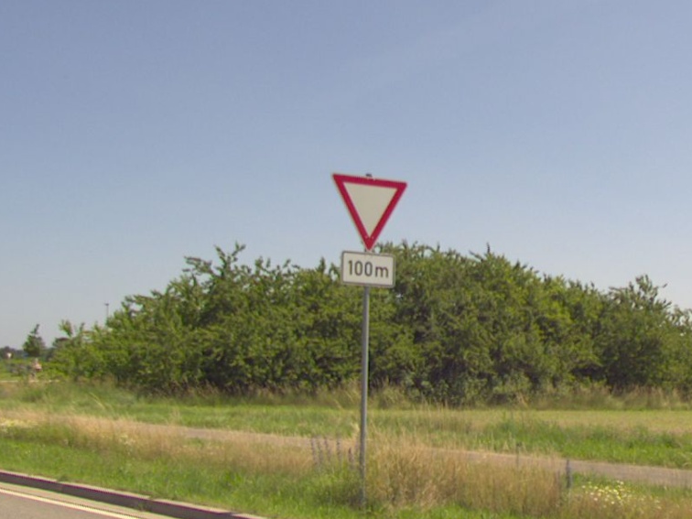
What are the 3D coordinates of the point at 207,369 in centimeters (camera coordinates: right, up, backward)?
(-608, -475, -4088)

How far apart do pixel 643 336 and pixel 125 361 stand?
26.9m

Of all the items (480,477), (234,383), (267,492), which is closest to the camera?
(480,477)

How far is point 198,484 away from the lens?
11.1 m

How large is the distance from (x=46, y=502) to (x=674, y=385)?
41.8m

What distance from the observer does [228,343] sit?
3965cm

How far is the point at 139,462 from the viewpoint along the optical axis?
1389cm

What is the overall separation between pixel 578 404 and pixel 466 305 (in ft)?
24.6

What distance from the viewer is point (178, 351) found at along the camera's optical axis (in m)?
41.5

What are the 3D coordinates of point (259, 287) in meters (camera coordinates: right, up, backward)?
(-4.01, -1.34, -43.85)

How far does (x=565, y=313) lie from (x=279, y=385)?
19.2 m

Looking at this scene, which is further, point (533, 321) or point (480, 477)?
point (533, 321)

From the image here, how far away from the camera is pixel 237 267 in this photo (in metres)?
43.8

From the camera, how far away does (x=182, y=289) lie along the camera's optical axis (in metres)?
46.8

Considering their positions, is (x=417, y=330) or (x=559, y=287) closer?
(x=417, y=330)

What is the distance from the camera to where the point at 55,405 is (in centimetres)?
3645

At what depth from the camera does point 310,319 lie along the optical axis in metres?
45.4

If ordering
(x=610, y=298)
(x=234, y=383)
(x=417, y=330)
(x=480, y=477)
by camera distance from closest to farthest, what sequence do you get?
(x=480, y=477) < (x=234, y=383) < (x=417, y=330) < (x=610, y=298)

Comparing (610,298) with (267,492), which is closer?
(267,492)

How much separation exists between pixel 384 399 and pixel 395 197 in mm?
32509

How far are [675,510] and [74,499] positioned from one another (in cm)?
686

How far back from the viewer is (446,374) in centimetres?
4266

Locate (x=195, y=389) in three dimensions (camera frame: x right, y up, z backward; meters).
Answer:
(-6.61, -5.61, -40.97)
